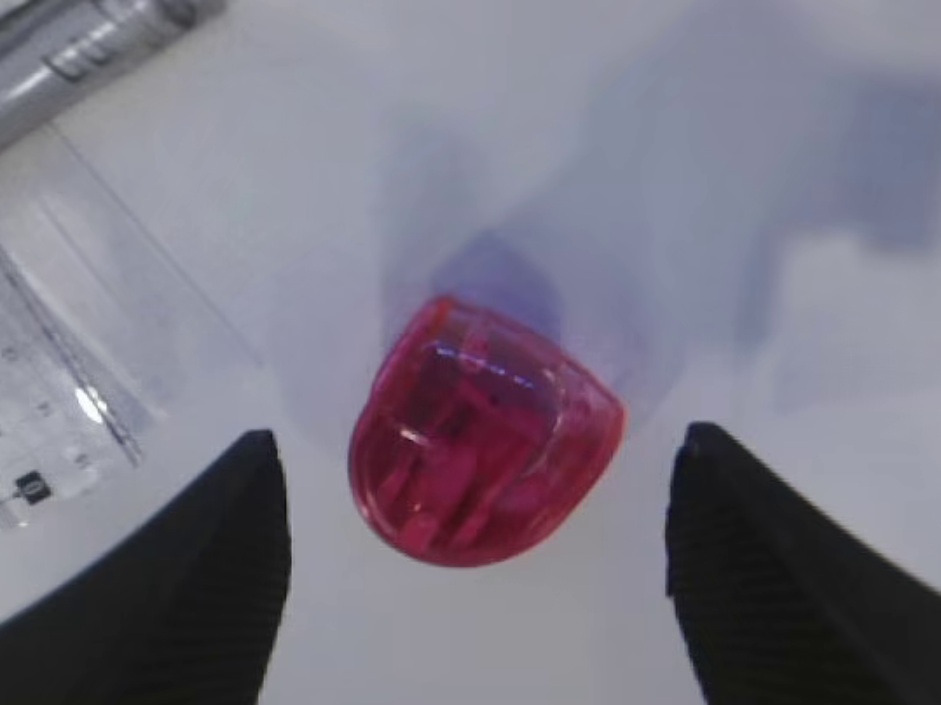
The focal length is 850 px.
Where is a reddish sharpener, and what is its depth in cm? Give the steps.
Position in the image: (486, 431)
Endpoints: (403, 552), (545, 339)
Apparent size = √((545 − 403)² + (552 − 339)²) = 256 px
Physical size ≈ 4.1 cm
Depth = focal length × physical size ÷ apparent size = 850 × 4.1 ÷ 256 = 13.6 cm
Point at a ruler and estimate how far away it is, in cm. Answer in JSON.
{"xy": [13, 405], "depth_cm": 13.6}
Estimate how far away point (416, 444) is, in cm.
13.3
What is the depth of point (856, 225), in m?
0.130
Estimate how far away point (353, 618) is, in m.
0.167
